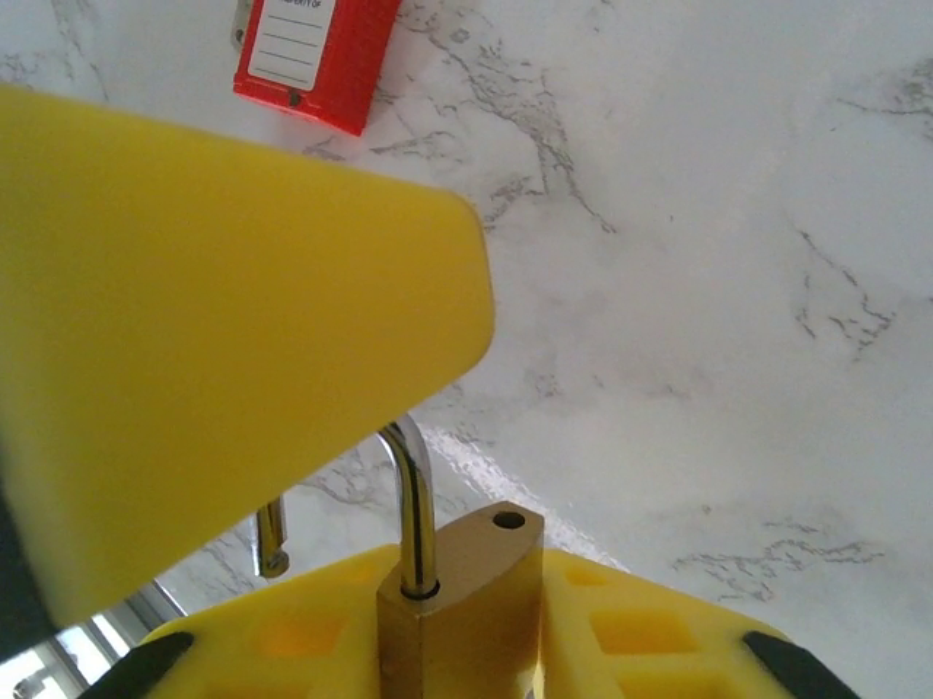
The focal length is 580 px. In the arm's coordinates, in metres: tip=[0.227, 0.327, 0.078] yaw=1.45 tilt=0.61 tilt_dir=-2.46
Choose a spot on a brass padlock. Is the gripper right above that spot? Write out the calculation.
Brass padlock: pixel (461, 590)
Spot straight below the gripper: (583, 486)
Error right in the picture ≈ 0.009 m, after correcting for the viewing angle (in raw pixels, the point is left of the landing spot)
Error up in the picture ≈ 0.007 m, after correcting for the viewing angle (in raw pixels, the point is below the landing spot)
Picture right, in the arm's axes = (cos(yaw), sin(yaw)) = (cos(1.45), sin(1.45)) = (0.121, 0.993)
Picture up, in the arm's axes = (-sin(yaw), cos(yaw)) = (-0.993, 0.121)
Move = error right × picture right + error up × picture up = 0.009 × (0.121, 0.993) + 0.007 × (-0.993, 0.121) = (-0.006, 0.010) m
Goal = tip + move = (0.227, 0.327) + (-0.006, 0.010) = (0.221, 0.337) m
Length of the move = √((-0.006)² + 0.010²) = 0.012 m
Lined up (within 0.02 m)? 0.012 < 0.02, so yes
